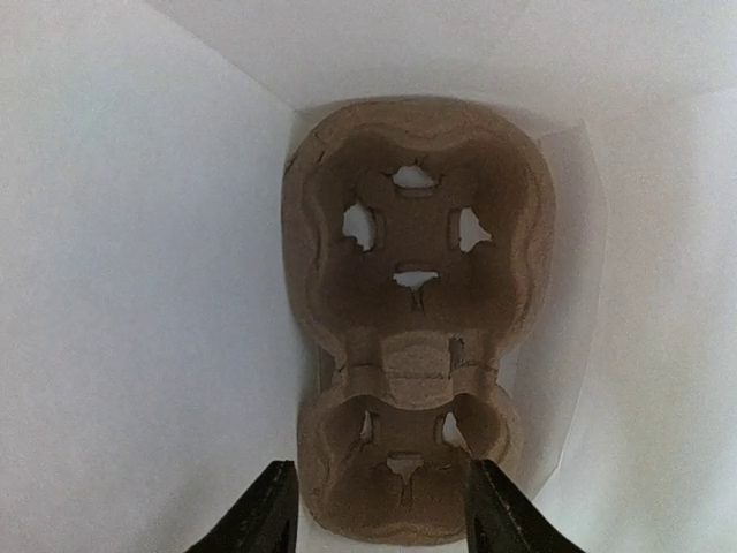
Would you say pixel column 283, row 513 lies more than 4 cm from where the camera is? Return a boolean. true
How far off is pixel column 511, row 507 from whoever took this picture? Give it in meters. The camera is 0.066 m from pixel column 511, row 507.
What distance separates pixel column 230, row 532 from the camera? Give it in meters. The depth is 0.060 m.
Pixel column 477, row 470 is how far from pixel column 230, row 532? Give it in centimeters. They're about 5.9 cm apart.
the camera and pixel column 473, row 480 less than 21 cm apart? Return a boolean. true
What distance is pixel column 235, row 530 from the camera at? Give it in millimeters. Somewhere near 61 mm.
